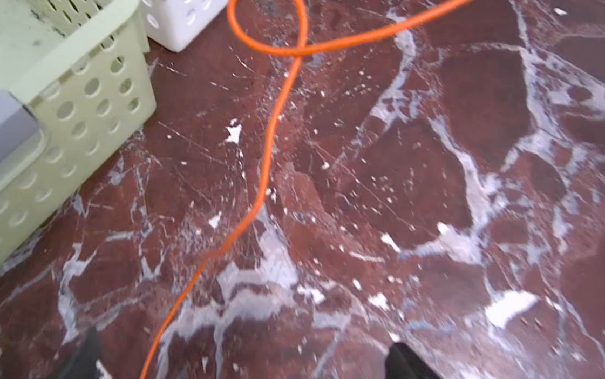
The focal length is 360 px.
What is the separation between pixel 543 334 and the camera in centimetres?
19.4

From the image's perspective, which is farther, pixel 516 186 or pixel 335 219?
pixel 516 186

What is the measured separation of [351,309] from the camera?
0.600 ft

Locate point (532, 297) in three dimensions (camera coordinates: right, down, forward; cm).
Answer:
(10.7, 4.7, 20.0)

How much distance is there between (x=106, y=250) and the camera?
172mm

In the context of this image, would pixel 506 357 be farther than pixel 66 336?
Yes

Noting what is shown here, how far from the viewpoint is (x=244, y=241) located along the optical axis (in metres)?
0.185

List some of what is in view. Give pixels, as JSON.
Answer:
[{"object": "thin orange cable", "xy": [272, 137]}]

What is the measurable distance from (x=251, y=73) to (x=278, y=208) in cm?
8.5

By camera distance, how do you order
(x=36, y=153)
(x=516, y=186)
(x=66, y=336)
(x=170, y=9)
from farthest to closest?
1. (x=516, y=186)
2. (x=170, y=9)
3. (x=66, y=336)
4. (x=36, y=153)

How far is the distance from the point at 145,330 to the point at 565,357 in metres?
0.190

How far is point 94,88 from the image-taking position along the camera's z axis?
146 millimetres

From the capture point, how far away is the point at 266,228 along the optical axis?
7.47 inches

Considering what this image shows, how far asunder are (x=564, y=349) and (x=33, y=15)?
1.132ft

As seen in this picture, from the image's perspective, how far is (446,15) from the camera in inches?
10.36

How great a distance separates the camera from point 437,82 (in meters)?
0.240

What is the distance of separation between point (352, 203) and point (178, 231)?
92mm

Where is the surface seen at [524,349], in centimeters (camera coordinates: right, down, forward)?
(9.7, 6.6, 19.0)
